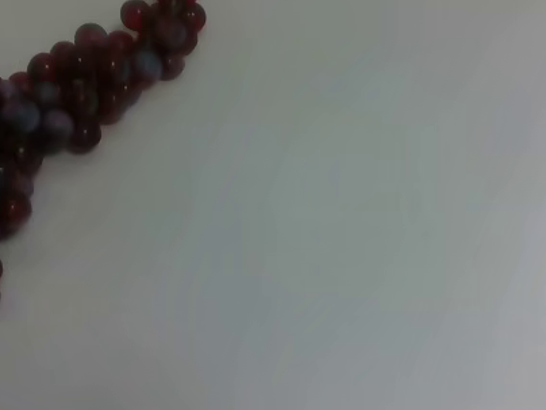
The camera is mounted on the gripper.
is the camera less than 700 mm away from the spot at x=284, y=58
yep
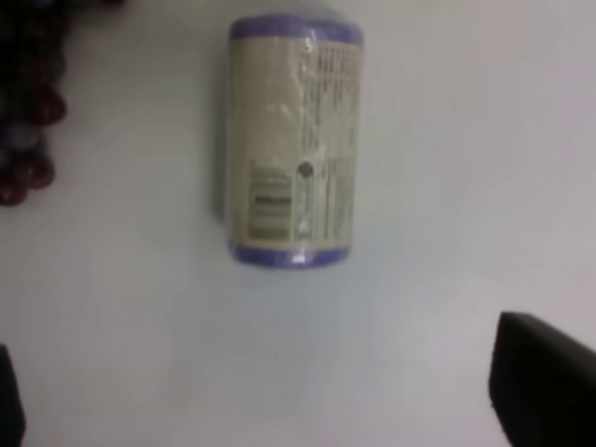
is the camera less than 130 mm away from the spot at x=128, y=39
nope
